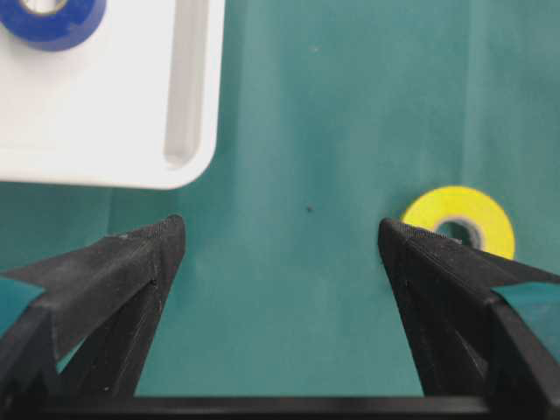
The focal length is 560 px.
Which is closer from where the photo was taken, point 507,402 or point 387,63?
point 507,402

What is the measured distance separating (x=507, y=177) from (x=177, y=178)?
227 mm

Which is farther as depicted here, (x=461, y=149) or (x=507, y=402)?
(x=461, y=149)

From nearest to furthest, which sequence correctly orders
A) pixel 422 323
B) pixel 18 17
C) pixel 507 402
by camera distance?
1. pixel 507 402
2. pixel 422 323
3. pixel 18 17

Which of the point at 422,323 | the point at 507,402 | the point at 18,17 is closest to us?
the point at 507,402

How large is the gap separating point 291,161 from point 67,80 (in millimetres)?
170

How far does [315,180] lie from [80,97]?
0.580 feet

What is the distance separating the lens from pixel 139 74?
0.40 metres

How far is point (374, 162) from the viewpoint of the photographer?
1.278 ft

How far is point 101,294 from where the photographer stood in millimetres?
109

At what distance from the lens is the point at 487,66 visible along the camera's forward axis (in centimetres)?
39.4

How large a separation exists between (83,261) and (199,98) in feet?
0.86

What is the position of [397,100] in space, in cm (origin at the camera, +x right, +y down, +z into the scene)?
(9.0, -7.5, 39.3)

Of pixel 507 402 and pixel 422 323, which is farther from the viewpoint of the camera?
pixel 422 323

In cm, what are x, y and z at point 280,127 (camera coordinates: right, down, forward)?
(0.7, -5.5, 39.3)

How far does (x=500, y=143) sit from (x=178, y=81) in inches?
9.08

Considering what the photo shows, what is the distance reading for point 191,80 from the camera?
1.285 ft

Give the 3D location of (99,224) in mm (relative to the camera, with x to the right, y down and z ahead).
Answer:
(-120, 13, 388)

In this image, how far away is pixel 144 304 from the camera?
0.14 m

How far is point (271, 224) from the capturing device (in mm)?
386

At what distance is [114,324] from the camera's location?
0.14 meters

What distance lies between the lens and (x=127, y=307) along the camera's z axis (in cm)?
13.9

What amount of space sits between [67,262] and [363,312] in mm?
291
